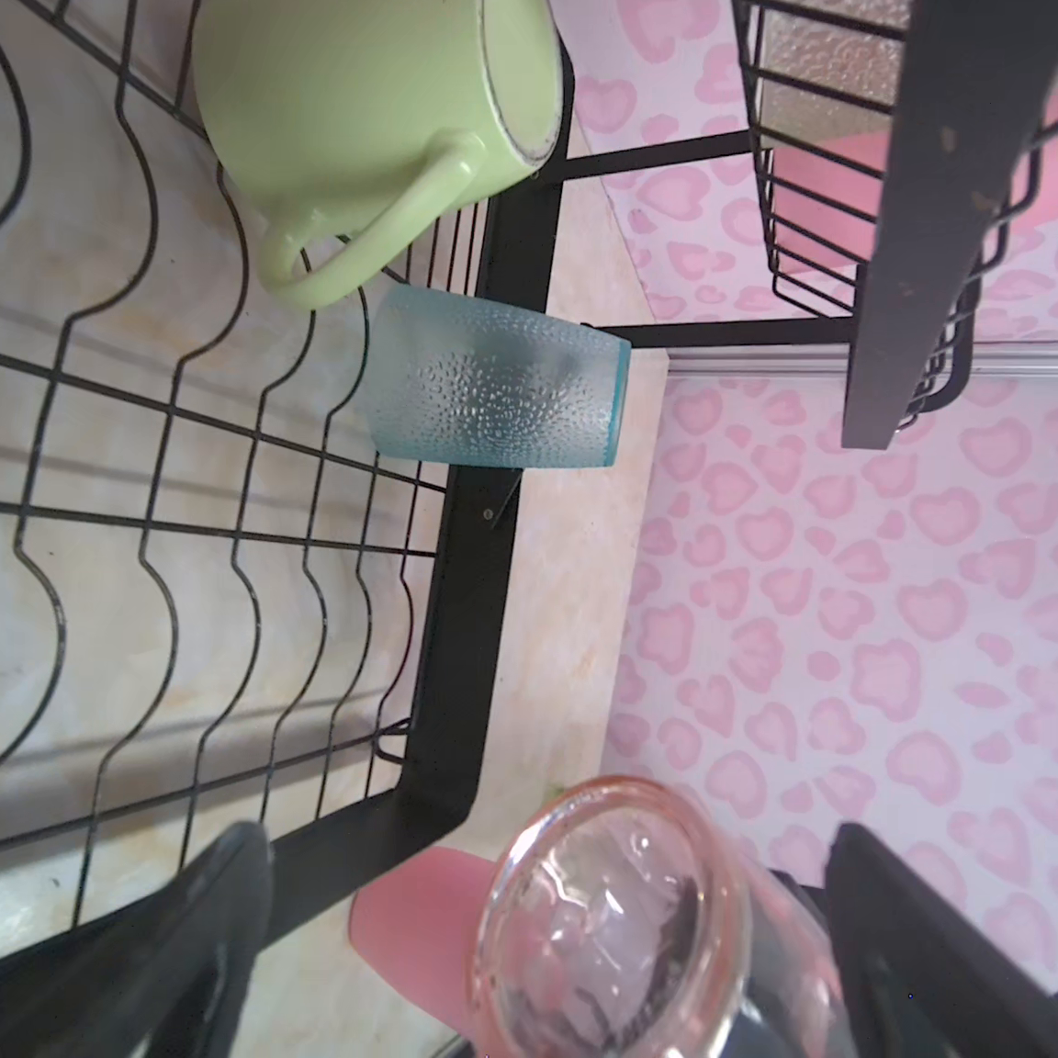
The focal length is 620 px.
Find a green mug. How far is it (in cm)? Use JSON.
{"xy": [377, 73], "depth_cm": 18.1}
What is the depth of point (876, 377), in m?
0.182
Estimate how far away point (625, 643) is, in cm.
86.1
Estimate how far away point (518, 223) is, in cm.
37.0
